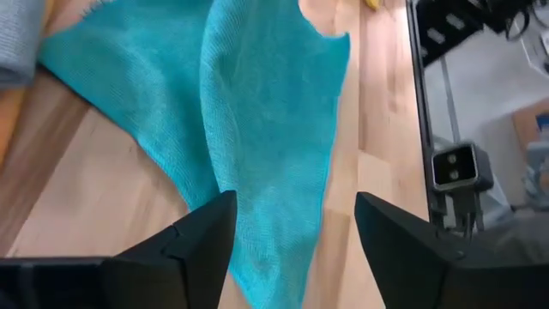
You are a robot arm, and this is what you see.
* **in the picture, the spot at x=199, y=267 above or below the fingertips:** below
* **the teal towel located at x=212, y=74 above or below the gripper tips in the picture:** above
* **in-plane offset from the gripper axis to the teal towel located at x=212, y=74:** 5.8 centimeters to the left, then 4.3 centimeters up
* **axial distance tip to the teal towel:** 11.8 centimeters
